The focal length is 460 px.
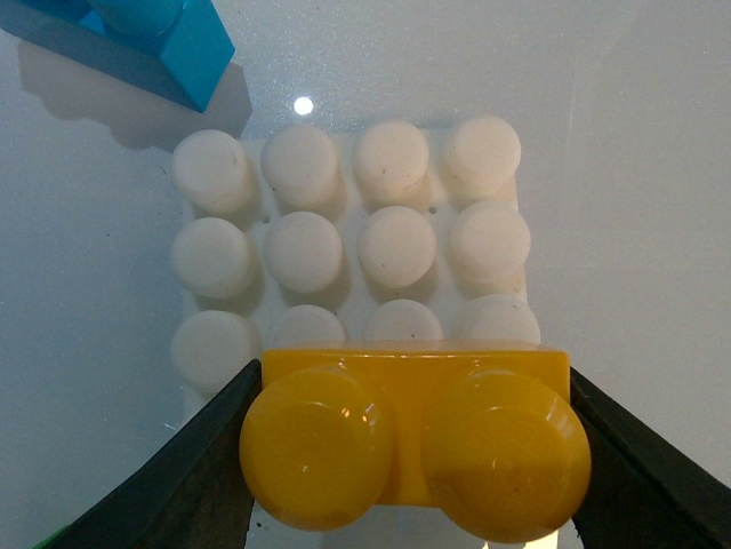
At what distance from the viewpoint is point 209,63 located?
17.0cm

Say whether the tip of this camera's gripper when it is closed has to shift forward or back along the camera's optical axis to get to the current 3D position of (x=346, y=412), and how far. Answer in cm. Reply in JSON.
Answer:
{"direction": "back", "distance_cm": 2.9}

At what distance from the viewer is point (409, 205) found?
0.157m

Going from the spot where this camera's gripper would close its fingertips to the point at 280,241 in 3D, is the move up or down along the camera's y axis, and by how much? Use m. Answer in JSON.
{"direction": "up", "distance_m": 0.034}

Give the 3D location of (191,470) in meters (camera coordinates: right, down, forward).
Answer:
(-0.025, 0.028, 0.066)

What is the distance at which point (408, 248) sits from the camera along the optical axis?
0.489 ft

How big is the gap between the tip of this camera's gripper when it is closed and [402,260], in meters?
0.055

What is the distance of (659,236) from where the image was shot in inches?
6.79

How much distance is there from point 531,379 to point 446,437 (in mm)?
17

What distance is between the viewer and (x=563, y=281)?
171mm

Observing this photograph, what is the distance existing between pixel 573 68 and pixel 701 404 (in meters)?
0.138

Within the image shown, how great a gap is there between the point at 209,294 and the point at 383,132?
0.259 feet

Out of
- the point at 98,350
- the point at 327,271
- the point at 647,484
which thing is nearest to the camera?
the point at 647,484

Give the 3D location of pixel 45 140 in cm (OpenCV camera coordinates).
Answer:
(-13.1, -5.8, 18.5)

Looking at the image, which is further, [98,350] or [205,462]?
[98,350]

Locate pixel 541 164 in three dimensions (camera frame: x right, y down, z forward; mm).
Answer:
(69, -46, 178)

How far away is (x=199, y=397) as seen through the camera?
0.512ft

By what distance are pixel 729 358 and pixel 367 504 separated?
0.534 ft

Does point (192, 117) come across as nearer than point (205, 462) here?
No

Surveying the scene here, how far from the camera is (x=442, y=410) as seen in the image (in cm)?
7.4

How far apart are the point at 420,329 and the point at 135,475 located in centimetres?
9.5

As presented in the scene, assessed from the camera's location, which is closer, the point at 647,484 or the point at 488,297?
the point at 647,484

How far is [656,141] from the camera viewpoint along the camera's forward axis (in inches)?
7.01

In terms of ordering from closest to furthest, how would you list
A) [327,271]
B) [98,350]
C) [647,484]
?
1. [647,484]
2. [327,271]
3. [98,350]

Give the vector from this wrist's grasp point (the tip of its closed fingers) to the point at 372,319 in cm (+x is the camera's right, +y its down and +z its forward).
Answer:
(-0.6, -0.9, 4.5)

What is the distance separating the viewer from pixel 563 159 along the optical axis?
0.178 meters

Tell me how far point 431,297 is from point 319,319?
0.039 m
